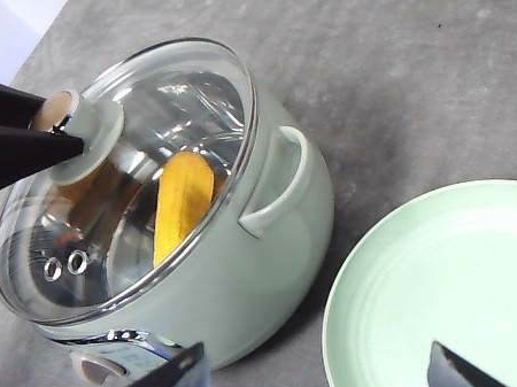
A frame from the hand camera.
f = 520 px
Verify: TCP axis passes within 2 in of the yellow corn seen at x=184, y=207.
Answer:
No
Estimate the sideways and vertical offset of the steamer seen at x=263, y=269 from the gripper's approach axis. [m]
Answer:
Go 0.037 m left and 0.062 m down.
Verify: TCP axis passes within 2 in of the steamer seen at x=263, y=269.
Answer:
No
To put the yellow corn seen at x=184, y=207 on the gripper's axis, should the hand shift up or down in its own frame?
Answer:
The gripper should go down.
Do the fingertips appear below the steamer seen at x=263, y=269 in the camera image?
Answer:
Yes.
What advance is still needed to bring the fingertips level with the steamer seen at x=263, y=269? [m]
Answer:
I'd say 0.207 m.
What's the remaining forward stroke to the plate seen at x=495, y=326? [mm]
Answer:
Around 181 mm forward.
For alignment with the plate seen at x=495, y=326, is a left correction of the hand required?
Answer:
No
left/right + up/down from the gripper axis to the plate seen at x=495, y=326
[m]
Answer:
Move 0.115 m right and 0.092 m down.
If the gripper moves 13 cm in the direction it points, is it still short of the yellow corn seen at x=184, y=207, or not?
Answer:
Yes
